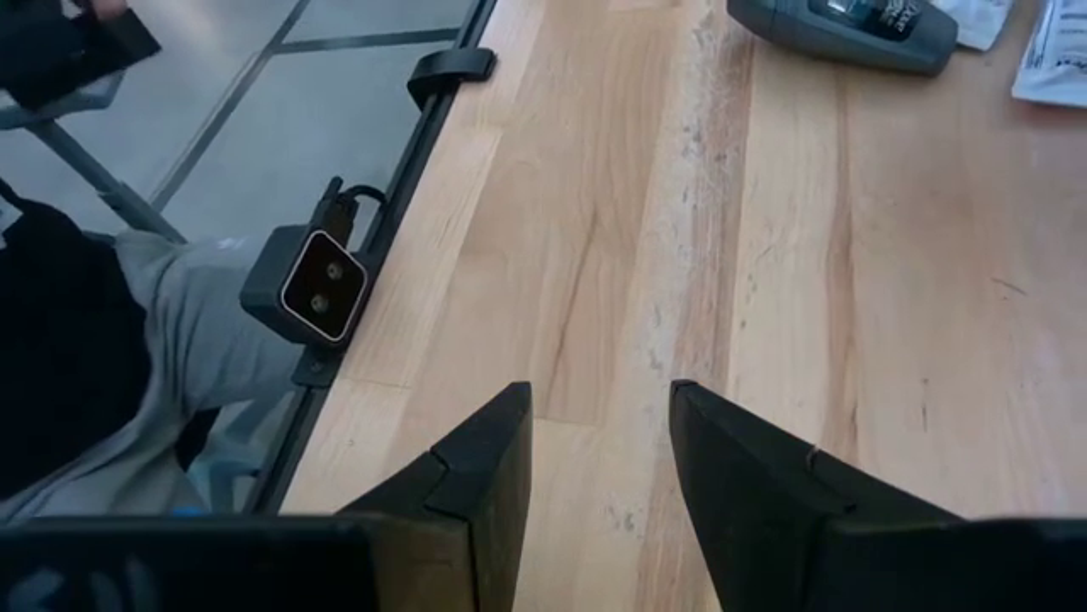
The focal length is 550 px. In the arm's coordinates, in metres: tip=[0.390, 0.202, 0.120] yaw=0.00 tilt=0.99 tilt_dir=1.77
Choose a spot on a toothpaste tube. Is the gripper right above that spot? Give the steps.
Toothpaste tube: pixel (1050, 79)
Going straight down, the gripper lands at: (665, 534)
Gap right in the image ≈ 0.195 m
Gap up in the image ≈ 0.182 m
Image right, in the arm's axes = (cos(yaw), sin(yaw)) = (cos(0.00), sin(0.00)) = (1.000, 0.000)
Image up, in the arm's axes = (-sin(yaw), cos(yaw)) = (0.000, 1.000)
Move = gap right × image right + gap up × image up = 0.195 × (1.000, 0.000) + 0.182 × (0.000, 1.000) = (0.195, 0.182) m
New position = tip + move = (0.390, 0.202) + (0.195, 0.182) = (0.585, 0.384) m
Distance to move = √(0.195² + 0.182²) = 0.267 m
Lined up (within 0.02 m)? 0.267 ≥ 0.02, so no
